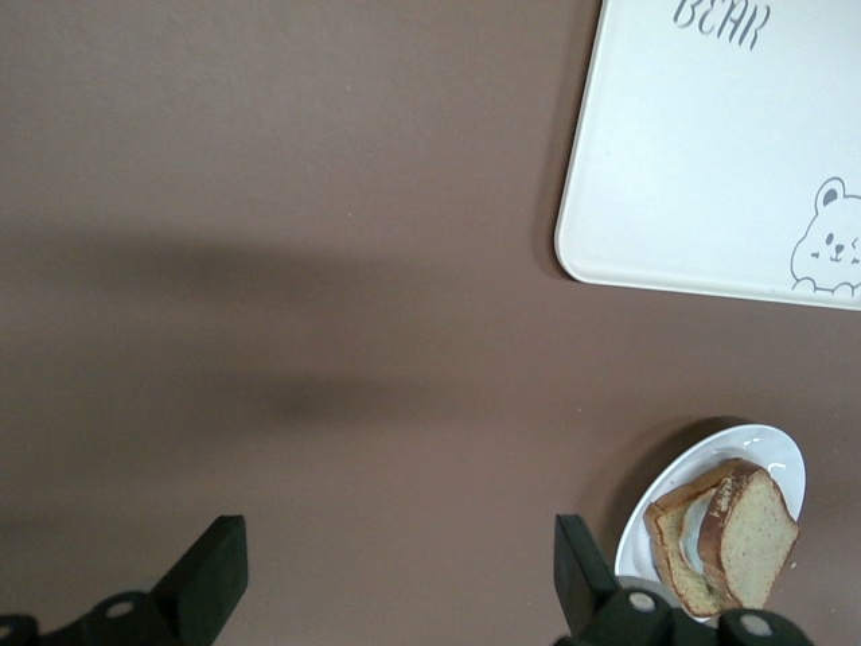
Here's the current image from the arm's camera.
Suppose you stand behind the camera facing the same way. Which shoulder, left or right, is the bread at pixel (748, 532) farther from?
[A] right [B] left
Answer: B
To close up the packing gap between the gripper and the bread at pixel (748, 532), which direction should the bread at pixel (748, 532) be pushed, as seen from the camera, left or right?
[A] right [B] left
Answer: B
Measured horizontally, which side edge of the photo is a longer distance from the plate at pixel (763, 444): left or right?
[A] right [B] left
Answer: B
